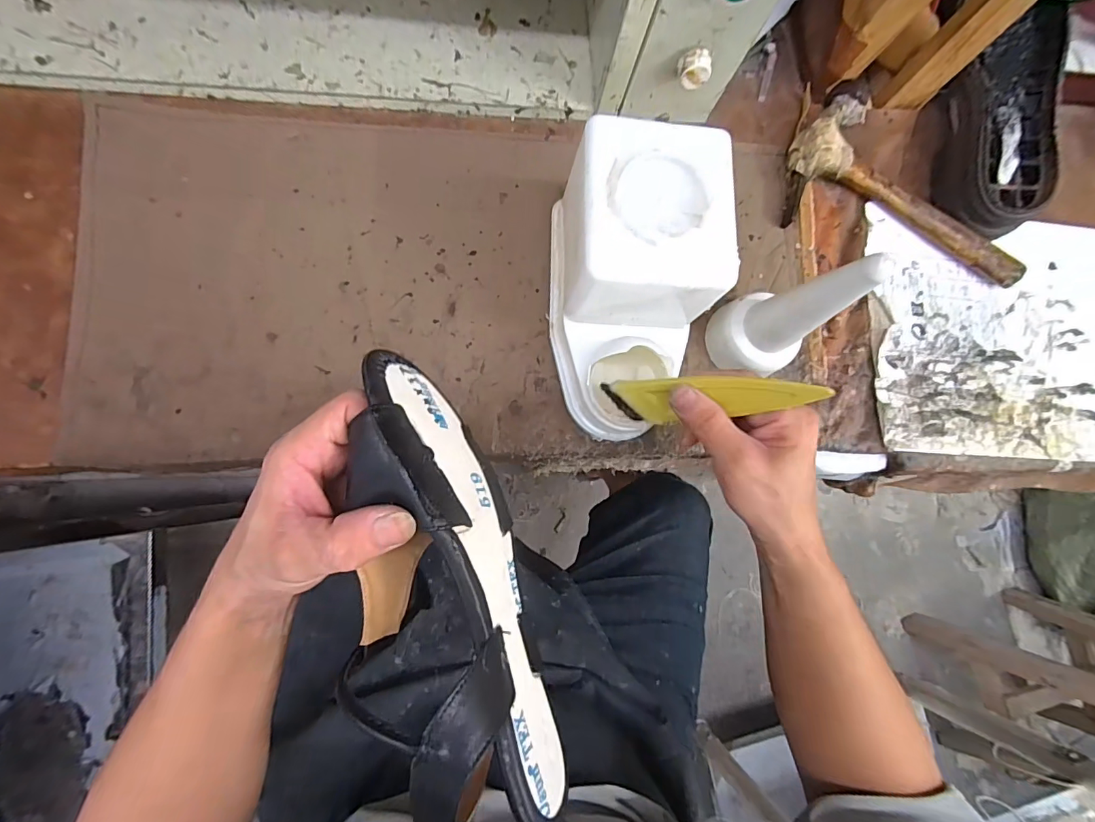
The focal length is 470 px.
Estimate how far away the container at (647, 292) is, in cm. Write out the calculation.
Opposite edges: (637, 119), (629, 440)
True size ≈ 23.6 cm
Size in pixels = √((637 - 629)² + (440 - 119)²) = 321 px
Distance from the camera = focal length · true size / size in pixels = 470 · 23.6 / 321 = 34.6 cm
